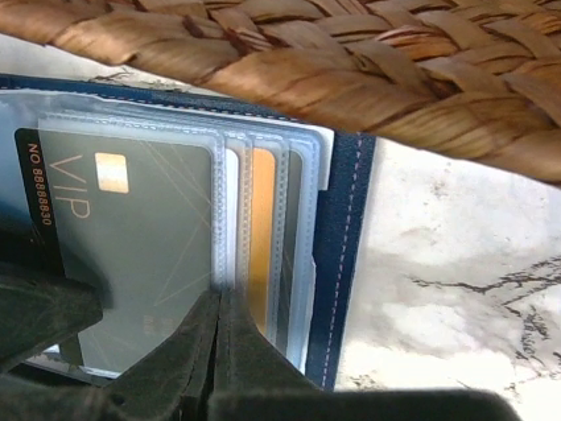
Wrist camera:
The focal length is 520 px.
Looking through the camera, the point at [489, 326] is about 14.6 centimetres away.
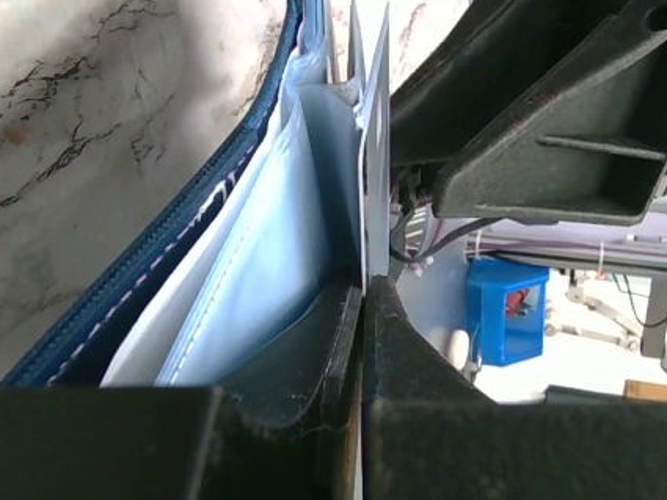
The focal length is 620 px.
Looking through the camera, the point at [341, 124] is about 11.2 centimetres away.
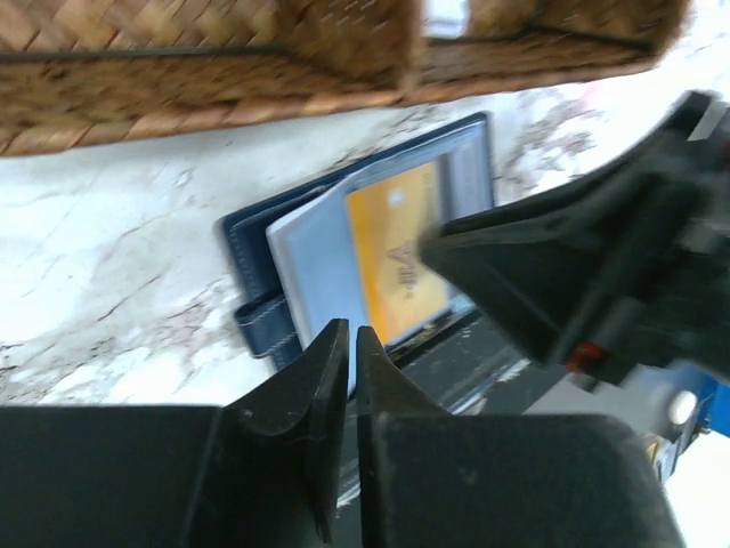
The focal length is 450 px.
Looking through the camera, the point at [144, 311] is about 17.0 centimetres away.
